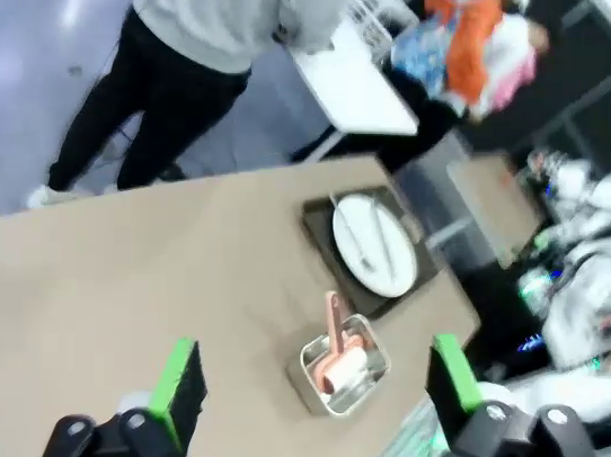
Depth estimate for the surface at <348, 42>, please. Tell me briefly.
Estimated at 1.63 metres.
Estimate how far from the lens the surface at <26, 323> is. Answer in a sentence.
The depth is 0.43 metres.
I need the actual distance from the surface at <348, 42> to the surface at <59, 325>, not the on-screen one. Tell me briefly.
About 1.58 metres apart.
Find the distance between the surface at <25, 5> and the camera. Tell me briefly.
Somewhere near 1.61 metres.
